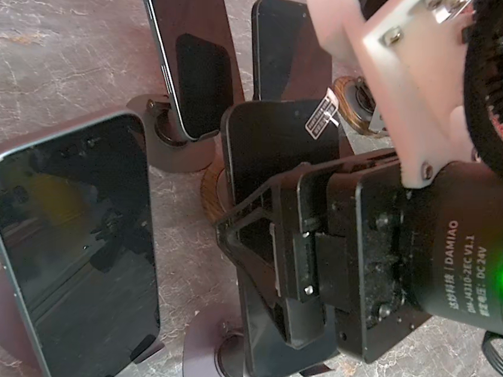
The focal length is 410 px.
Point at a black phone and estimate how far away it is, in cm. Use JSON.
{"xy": [63, 181], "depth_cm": 15.8}
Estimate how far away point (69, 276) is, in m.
0.181
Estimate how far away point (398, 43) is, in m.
0.137
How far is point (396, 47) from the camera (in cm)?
13.8
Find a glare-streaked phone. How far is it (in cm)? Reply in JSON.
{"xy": [290, 59], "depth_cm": 29.5}
